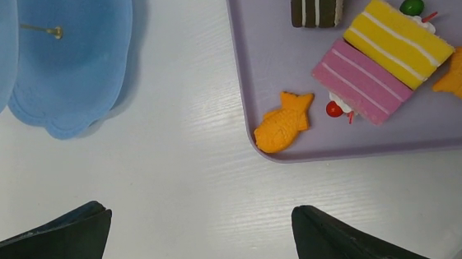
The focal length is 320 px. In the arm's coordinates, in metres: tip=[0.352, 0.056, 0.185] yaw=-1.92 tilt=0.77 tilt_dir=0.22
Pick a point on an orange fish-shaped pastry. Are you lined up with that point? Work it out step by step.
Orange fish-shaped pastry: at (277, 131)
Where the gripper would land if lowered vertically: (287, 150)
Gap right in the image ~ -0.007 m
Gap up in the image ~ 0.017 m
Image right, in the arm's axes = (cos(yaw), sin(yaw)) = (cos(-1.92), sin(-1.92)) = (-0.342, -0.940)
Image up, in the arm's axes = (-sin(yaw), cos(yaw)) = (0.940, -0.342)
Move = gap right * image right + gap up * image up = -0.007 * (-0.342, -0.940) + 0.017 * (0.940, -0.342) = (0.018, 0.001) m
New position = tip + move = (0.352, 0.056) + (0.018, 0.001) = (0.370, 0.057) m
Distance to move = sqrt(0.018**2 + 0.001**2) = 0.018 m
Lined up (within 0.02 m)? 0.018 < 0.02, so yes
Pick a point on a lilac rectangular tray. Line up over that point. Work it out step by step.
Lilac rectangular tray: at (277, 55)
Where the gripper would land if lowered vertically: (287, 150)
Gap right in the image ~ -0.015 m
Gap up in the image ~ 0.083 m
Image right, in the arm's axes = (cos(yaw), sin(yaw)) = (cos(-1.92), sin(-1.92)) = (-0.342, -0.940)
Image up, in the arm's axes = (-sin(yaw), cos(yaw)) = (0.940, -0.342)
Move = gap right * image right + gap up * image up = -0.015 * (-0.342, -0.940) + 0.083 * (0.940, -0.342) = (0.083, -0.014) m
New position = tip + move = (0.352, 0.056) + (0.083, -0.014) = (0.435, 0.042) m
Distance to move = sqrt(0.083**2 + (-0.014)**2) = 0.084 m
Lined up before moving (within 0.02 m)? 0.084 >= 0.02, so no
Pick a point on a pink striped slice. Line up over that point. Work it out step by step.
Pink striped slice: at (345, 71)
Where the gripper would land if lowered vertically: (287, 150)
Gap right in the image ~ 0.044 m
Gap up in the image ~ 0.066 m
Image right, in the arm's axes = (cos(yaw), sin(yaw)) = (cos(-1.92), sin(-1.92)) = (-0.342, -0.940)
Image up, in the arm's axes = (-sin(yaw), cos(yaw)) = (0.940, -0.342)
Move = gap right * image right + gap up * image up = 0.044 * (-0.342, -0.940) + 0.066 * (0.940, -0.342) = (0.047, -0.064) m
New position = tip + move = (0.352, 0.056) + (0.047, -0.064) = (0.399, -0.008) m
Distance to move = sqrt(0.047**2 + (-0.064)**2) = 0.079 m
Lined up before moving (within 0.02 m)? 0.079 >= 0.02, so no
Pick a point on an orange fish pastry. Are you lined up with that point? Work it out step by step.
Orange fish pastry: at (455, 82)
Where the gripper would land if lowered vertically: (287, 150)
Gap right in the image ~ 0.115 m
Gap up in the image ~ 0.059 m
Image right, in the arm's axes = (cos(yaw), sin(yaw)) = (cos(-1.92), sin(-1.92)) = (-0.342, -0.940)
Image up, in the arm's axes = (-sin(yaw), cos(yaw)) = (0.940, -0.342)
Move = gap right * image right + gap up * image up = 0.115 * (-0.342, -0.940) + 0.059 * (0.940, -0.342) = (0.016, -0.128) m
New position = tip + move = (0.352, 0.056) + (0.016, -0.128) = (0.368, -0.072) m
Distance to move = sqrt(0.016**2 + (-0.128)**2) = 0.129 m
Lined up (within 0.02 m)? 0.129 >= 0.02, so no
